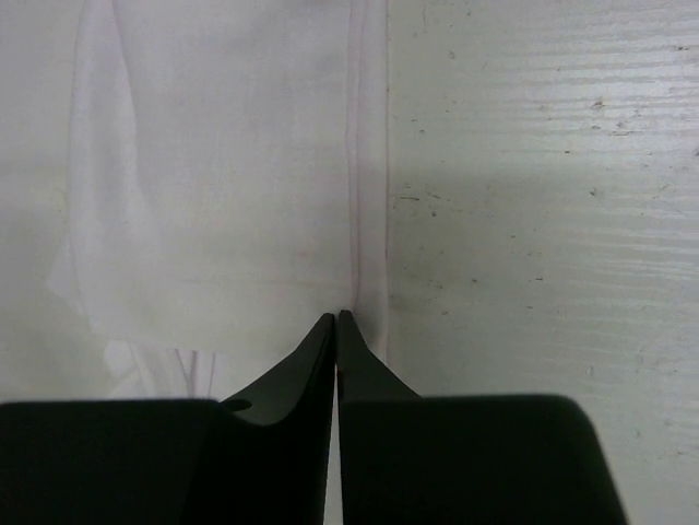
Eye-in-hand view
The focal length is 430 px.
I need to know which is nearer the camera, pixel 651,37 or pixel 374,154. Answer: pixel 651,37
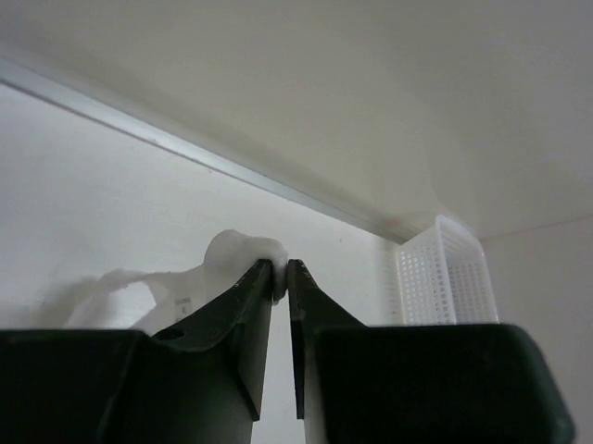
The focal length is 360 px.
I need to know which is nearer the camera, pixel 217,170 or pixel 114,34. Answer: pixel 114,34
